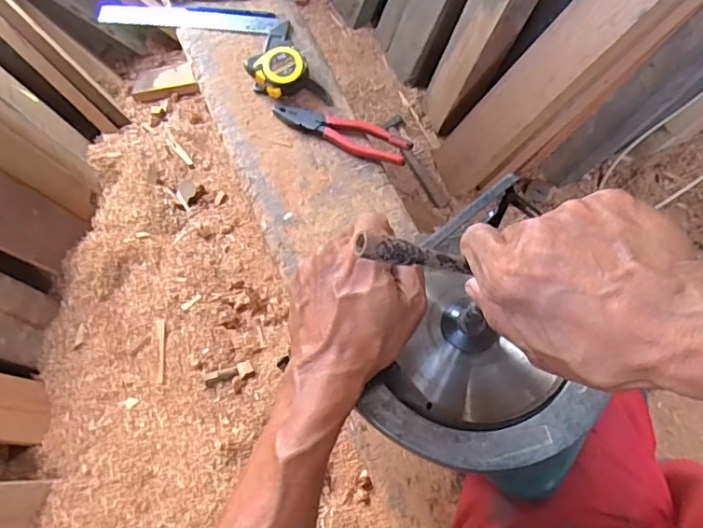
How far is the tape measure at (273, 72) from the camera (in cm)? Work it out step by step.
Edge pixels: (255, 89), (307, 66)
Actual span ≈ 7.9 cm
Apparent span = √((307 - 255)² + (89 - 66)²) = 57 px
Focal length ≈ 530 px
Depth = focal length · actual span / apparent span = 530 · 7.9 / 57 = 73.5 cm
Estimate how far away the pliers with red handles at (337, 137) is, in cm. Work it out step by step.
Edge pixels: (275, 105), (409, 149)
Actual span ≈ 18.9 cm
Apparent span = √((409 - 275)² + (149 - 105)²) = 141 px
Depth = focal length · actual span / apparent span = 530 · 18.9 / 141 = 71.0 cm
